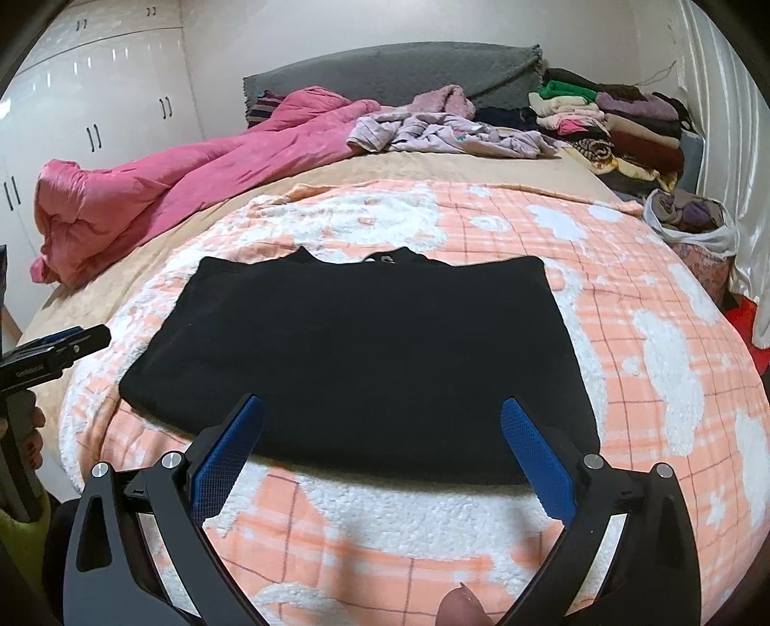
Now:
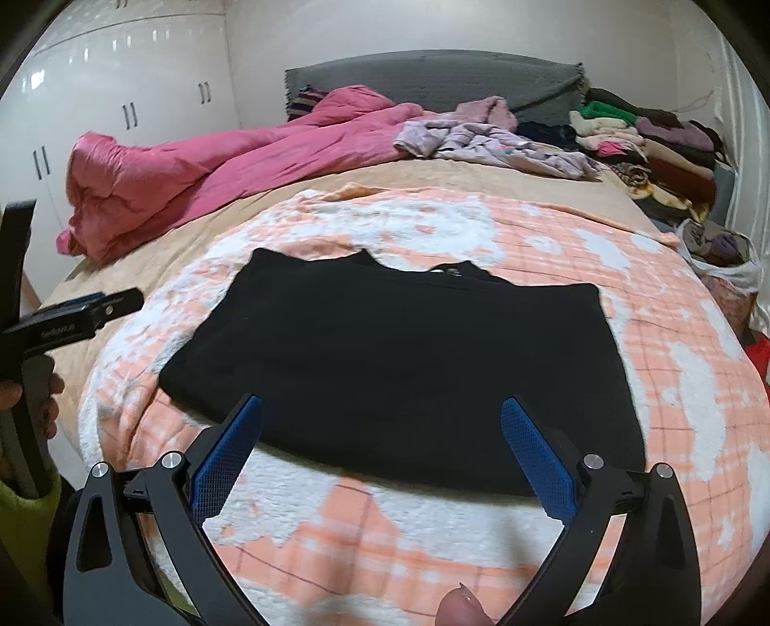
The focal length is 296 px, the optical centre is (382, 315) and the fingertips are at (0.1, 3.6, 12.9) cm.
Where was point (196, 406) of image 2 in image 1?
[151, 411]
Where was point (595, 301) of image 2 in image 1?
[539, 274]
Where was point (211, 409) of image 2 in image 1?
[164, 412]
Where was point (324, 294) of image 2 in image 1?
[261, 294]
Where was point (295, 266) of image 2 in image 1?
[238, 271]
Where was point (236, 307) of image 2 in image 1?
[184, 316]
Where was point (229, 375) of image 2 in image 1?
[177, 379]
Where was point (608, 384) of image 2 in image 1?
[559, 359]
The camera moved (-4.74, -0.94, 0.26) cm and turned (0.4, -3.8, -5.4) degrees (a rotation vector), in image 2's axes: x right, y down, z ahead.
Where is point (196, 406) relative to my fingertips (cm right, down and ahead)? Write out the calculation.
Same point in image 1: (151, 411)
Lens distortion: too large to triangulate
Depth ≈ 21.6 cm
Right of the camera ≈ -16.6 cm
Down from the camera ≈ 8.1 cm
From the fingertips = (right, down, depth) - fingertips = (-16.6, 8.1, 21.6) - (0.1, 3.6, 12.9) = (-16.7, 4.5, 8.7) cm
Is that point where the fingertips would close? no
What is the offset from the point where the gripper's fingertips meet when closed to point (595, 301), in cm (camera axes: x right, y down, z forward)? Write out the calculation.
Same point in image 1: (539, 274)
Lens distortion: too large to triangulate
Depth ≈ 25.2 cm
Right of the camera ≈ 22.4 cm
Down from the camera ≈ -1.5 cm
From the fingertips = (right, down, depth) - fingertips = (22.4, -1.5, 25.2) - (0.1, 3.6, 12.9) = (22.3, -5.1, 12.3) cm
Is that point where the fingertips would close? no
